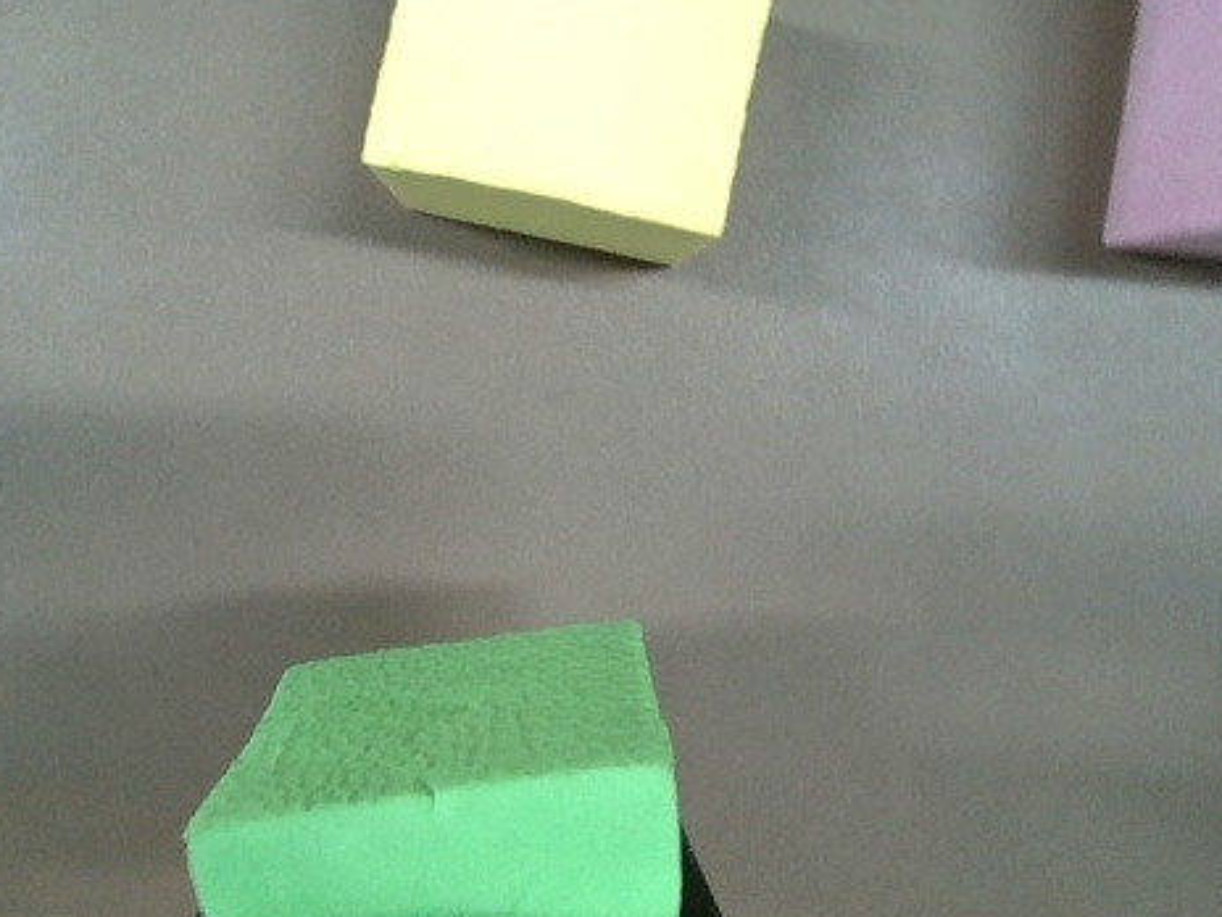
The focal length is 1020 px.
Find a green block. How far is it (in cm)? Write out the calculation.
Location: (438, 844)
Opposite edges: (200, 905), (677, 862)
Apparent size = sqrt((677 - 200)**2 + (905 - 862)**2) = 479 px
Actual size ~ 5.7 cm
Depth = focal length * actual size / apparent size = 1020 * 5.7 / 479 = 12.1 cm
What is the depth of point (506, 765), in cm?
11.9
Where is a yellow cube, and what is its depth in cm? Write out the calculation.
Location: (578, 27)
Opposite edges: (400, 2), (752, 80)
Apparent size = sqrt((752 - 400)**2 + (80 - 2)**2) = 361 px
Actual size ~ 6.1 cm
Depth = focal length * actual size / apparent size = 1020 * 6.1 / 361 = 17.2 cm
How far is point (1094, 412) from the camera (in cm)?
24.1
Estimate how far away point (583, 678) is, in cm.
14.5
